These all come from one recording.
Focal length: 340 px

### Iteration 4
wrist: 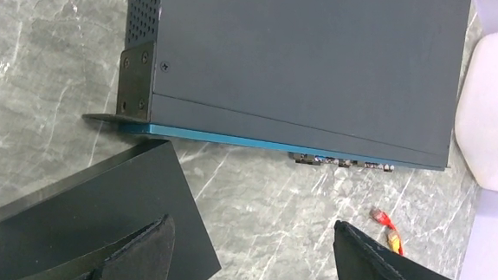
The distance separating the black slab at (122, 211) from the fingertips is 8.3 cm.

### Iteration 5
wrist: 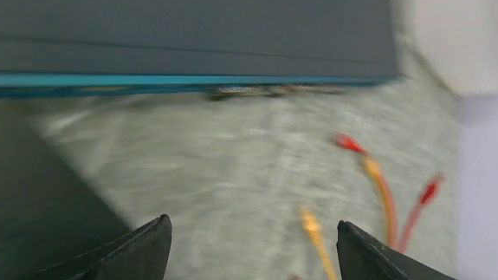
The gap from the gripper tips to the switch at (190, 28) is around 14.0 cm.

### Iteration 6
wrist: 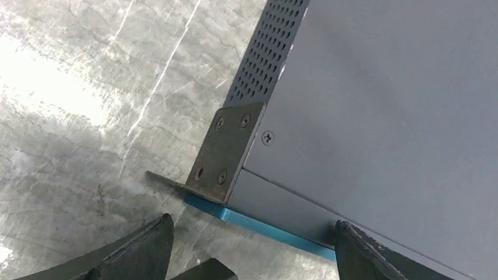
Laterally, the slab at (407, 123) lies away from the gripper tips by 7.5 cm right.

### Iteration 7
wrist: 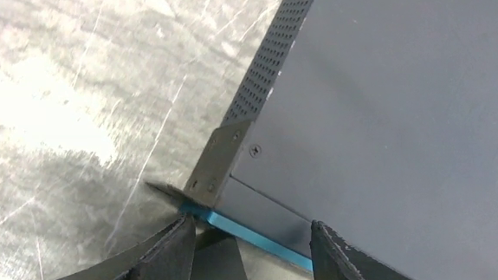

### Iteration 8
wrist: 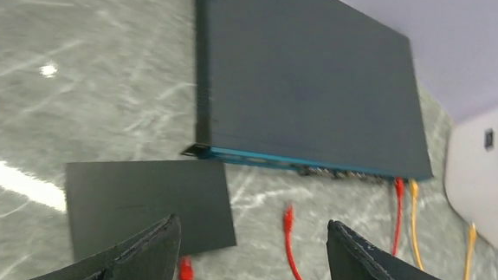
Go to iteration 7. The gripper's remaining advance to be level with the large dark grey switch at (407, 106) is 7.6 cm.
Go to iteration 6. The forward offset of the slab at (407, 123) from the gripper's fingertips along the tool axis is 5.1 cm.
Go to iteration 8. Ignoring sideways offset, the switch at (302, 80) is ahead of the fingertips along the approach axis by 32.8 cm.
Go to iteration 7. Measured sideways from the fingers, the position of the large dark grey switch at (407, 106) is 8.4 cm right.
